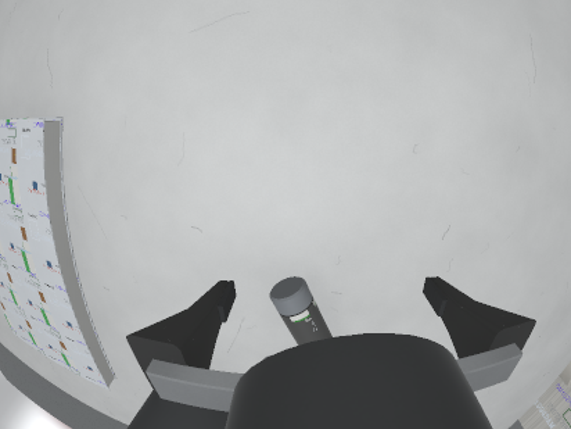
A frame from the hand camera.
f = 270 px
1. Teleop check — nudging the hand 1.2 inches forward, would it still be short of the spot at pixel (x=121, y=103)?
No.
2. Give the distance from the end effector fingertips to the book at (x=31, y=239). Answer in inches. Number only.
7.3
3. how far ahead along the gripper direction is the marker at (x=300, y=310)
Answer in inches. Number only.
0.2
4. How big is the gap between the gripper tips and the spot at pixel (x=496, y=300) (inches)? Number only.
5.0
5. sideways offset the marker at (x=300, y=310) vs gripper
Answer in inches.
left 0.5
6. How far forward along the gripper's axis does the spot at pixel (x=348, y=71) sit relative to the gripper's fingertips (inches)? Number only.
0.9
